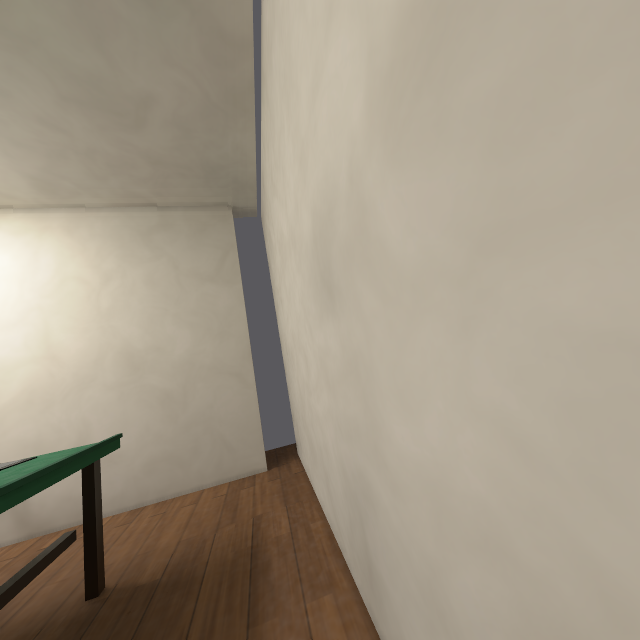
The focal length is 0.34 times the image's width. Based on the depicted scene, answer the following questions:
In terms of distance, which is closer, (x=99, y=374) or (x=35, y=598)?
(x=35, y=598)

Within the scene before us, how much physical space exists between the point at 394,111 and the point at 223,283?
262.7cm

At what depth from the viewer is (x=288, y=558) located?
4.328ft

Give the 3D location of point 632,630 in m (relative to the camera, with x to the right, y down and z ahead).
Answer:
(0.272, 0.270, 0.215)

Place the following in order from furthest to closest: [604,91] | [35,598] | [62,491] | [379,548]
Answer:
[62,491]
[35,598]
[379,548]
[604,91]

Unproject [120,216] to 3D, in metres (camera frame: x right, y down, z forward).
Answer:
(-2.135, -1.108, 2.646)

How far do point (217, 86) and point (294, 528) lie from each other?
2.994 metres

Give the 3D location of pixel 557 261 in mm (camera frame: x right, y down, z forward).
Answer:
(222, -55, 231)

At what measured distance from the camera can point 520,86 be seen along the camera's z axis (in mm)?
241

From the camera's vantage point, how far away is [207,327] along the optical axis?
2.631m

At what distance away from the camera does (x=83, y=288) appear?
2.437 meters

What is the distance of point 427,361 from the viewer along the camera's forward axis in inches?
16.91

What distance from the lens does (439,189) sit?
35.4 centimetres

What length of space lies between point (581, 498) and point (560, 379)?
0.115 m

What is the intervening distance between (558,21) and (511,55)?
0.130 feet

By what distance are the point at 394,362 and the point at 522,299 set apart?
298 millimetres

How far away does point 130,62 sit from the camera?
1.517m

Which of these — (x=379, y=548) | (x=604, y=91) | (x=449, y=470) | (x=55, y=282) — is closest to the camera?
(x=604, y=91)

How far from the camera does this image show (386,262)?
20.16 inches

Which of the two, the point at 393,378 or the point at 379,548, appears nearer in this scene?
the point at 393,378

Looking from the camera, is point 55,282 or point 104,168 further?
point 55,282

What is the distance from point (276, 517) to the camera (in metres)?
1.698

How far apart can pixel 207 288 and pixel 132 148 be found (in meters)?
1.303
